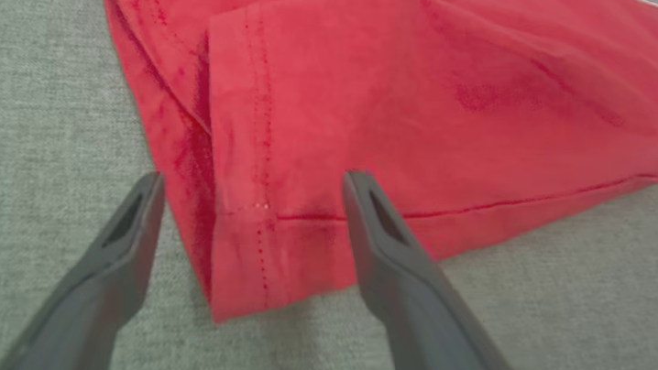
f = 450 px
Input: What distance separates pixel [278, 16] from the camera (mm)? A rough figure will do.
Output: Approx. 146 mm.
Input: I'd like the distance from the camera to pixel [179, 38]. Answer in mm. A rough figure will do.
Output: Approx. 150 mm.
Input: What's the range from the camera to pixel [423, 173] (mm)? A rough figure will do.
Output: Approx. 167 mm.
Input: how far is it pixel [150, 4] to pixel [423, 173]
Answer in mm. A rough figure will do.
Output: Approx. 117 mm.
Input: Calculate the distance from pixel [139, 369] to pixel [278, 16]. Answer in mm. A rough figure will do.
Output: Approx. 114 mm.
